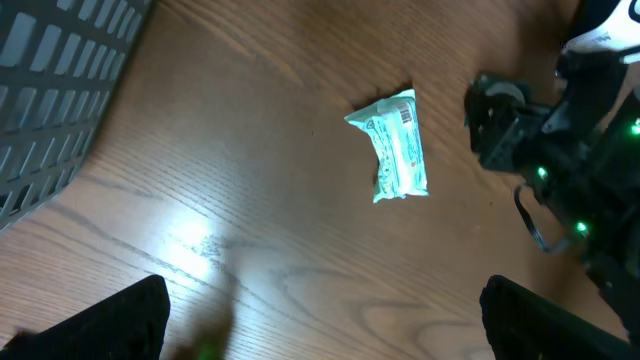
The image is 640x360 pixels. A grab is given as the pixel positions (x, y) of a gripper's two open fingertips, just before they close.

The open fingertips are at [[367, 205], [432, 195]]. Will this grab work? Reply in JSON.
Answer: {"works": false, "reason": "slips"}

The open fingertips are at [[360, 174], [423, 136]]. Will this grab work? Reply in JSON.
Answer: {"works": true}

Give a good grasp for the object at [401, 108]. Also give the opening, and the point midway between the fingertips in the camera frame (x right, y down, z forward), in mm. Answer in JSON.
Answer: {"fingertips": [[358, 159], [422, 127]], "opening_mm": 85, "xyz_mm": [81, -44, 381]}

